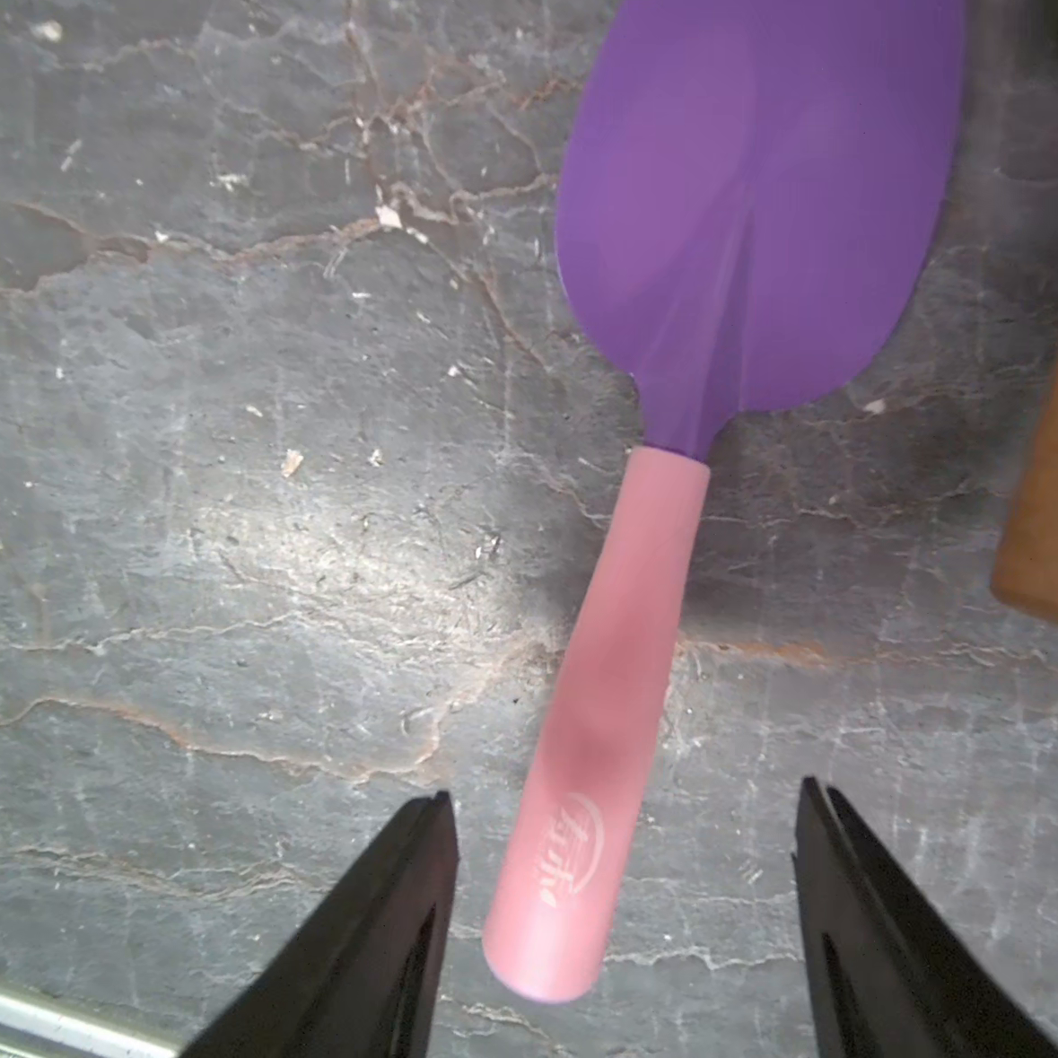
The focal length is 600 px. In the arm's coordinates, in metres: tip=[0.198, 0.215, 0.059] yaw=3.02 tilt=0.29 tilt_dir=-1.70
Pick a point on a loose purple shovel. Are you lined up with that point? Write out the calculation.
Loose purple shovel: at (747, 214)
Where the gripper would land: (618, 762)
Offset right in the image ≈ 0.026 m
Offset up in the image ≈ 0.098 m
Image right, in the arm's axes = (cos(yaw), sin(yaw)) = (cos(3.02), sin(3.02)) = (-0.993, 0.121)
Image up, in the arm's axes = (-sin(yaw), cos(yaw)) = (-0.121, -0.993)
Move = offset right · image right + offset up · image up = 0.026 · (-0.993, 0.121) + 0.098 · (-0.121, -0.993) = (-0.038, -0.094) m
Goal = tip + move = (0.198, 0.215) + (-0.038, -0.094) = (0.160, 0.121) m
Distance to move = √((-0.038)² + (-0.094)²) = 0.101 m
Lined up (within 0.02 m)? 0.101 ≥ 0.02, so no
